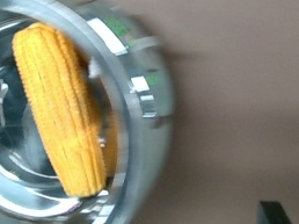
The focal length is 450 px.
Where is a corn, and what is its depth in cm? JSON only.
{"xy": [60, 109], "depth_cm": 36.4}
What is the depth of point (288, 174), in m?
0.44
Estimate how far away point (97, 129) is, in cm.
37.2
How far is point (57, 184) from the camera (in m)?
0.41
